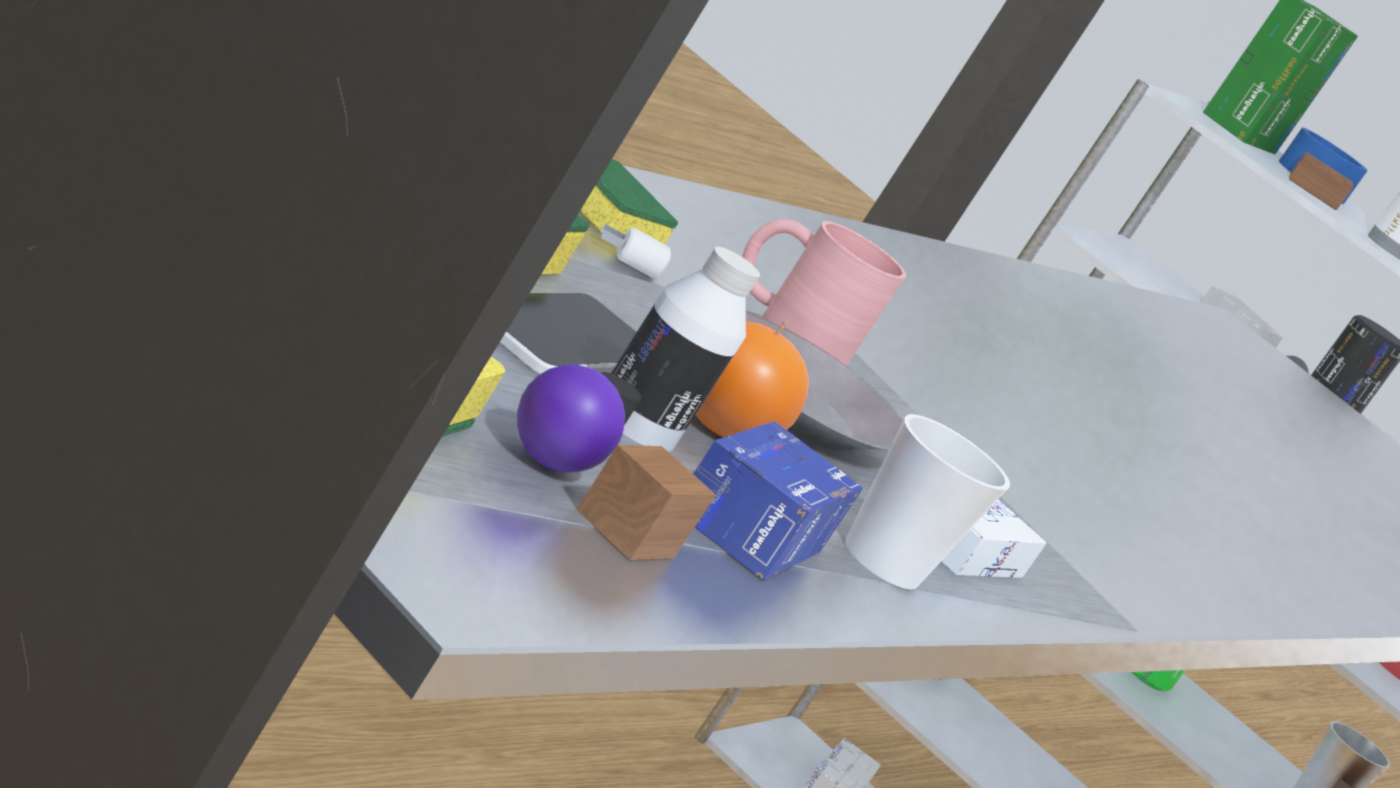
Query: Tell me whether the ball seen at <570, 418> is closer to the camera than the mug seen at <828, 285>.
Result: yes
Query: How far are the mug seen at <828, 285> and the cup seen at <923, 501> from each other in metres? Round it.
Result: 0.3
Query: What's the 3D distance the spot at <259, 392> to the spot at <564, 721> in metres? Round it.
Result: 2.2
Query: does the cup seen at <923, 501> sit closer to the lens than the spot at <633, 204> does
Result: yes
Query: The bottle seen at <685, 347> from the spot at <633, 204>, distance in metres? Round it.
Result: 0.4
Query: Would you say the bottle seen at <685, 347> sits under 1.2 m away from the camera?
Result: no
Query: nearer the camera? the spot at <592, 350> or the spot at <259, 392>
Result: spot at <259, 392>
